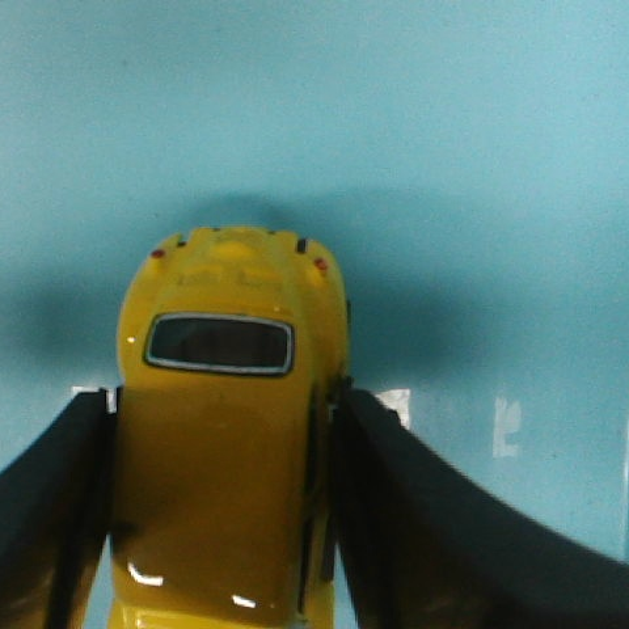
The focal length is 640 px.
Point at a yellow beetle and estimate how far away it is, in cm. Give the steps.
Location: (233, 326)
Endpoints: (119, 425), (327, 432)
Apparent span = sqrt((327 - 119)**2 + (432 - 425)**2) = 208 px
Real span ~ 3.9 cm
Depth = focal length * real span / apparent span = 640 * 3.9 / 208 = 12.0 cm
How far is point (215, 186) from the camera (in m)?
0.169
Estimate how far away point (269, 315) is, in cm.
11.4
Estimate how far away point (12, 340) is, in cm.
17.3
